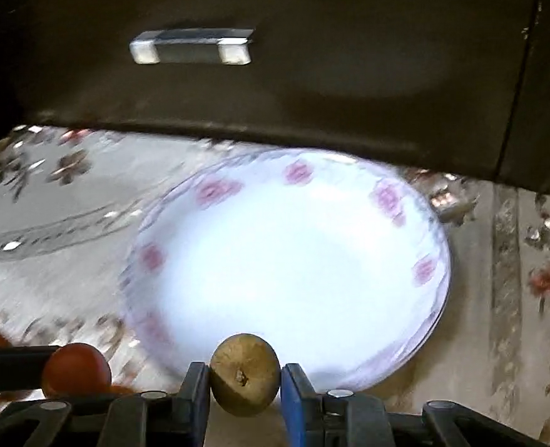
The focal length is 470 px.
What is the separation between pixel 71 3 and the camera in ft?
1.047

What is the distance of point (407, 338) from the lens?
207 mm

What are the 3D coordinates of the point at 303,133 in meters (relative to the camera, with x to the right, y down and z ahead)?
(0.022, -0.069, 0.349)

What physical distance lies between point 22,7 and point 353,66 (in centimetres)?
28.4

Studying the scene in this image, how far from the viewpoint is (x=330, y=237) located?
28.8 cm

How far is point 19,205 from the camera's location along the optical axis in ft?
1.162

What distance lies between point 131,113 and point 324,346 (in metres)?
0.269

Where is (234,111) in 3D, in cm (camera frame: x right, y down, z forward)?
(-3.1, -8.8, 35.6)

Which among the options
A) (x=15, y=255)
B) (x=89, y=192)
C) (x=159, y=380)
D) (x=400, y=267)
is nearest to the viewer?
(x=159, y=380)

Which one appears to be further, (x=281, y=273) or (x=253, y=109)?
(x=253, y=109)

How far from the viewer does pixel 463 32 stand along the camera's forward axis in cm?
25.4

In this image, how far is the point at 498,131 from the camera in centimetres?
29.2

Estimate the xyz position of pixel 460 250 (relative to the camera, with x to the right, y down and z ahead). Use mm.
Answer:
(119, 16, 280)

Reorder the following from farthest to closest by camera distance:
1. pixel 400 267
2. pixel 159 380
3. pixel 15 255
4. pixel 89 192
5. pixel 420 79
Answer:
pixel 89 192
pixel 15 255
pixel 420 79
pixel 400 267
pixel 159 380

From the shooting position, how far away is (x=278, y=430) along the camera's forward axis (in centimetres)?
21.1

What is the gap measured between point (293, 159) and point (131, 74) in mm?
158

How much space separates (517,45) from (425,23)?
60 mm

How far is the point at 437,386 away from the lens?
21.8 cm

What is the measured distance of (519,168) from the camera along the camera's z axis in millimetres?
303

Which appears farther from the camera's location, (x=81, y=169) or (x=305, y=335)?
(x=81, y=169)

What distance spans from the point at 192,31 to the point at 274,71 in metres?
0.065

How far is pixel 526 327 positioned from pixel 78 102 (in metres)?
0.403

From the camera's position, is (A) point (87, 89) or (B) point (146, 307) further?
(A) point (87, 89)
